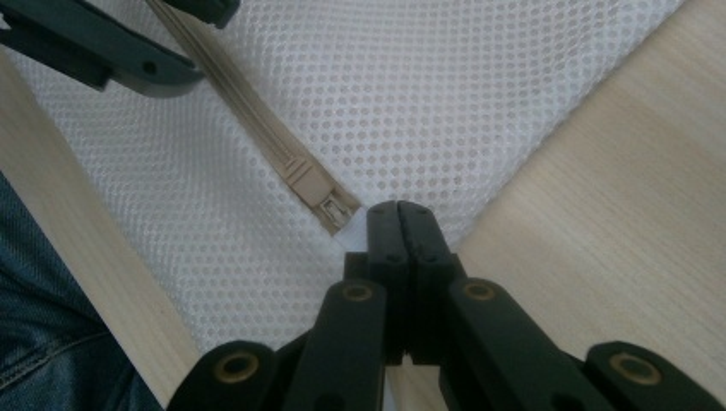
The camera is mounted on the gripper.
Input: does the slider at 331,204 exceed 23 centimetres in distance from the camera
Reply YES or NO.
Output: NO
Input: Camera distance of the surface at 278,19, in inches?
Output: 5.3 inches
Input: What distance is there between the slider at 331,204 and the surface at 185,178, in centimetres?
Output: 5.7 centimetres
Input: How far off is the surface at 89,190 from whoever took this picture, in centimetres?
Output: 14.7 centimetres
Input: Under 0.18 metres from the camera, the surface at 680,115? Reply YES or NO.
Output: YES
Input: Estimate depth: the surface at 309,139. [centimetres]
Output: 12.8 centimetres
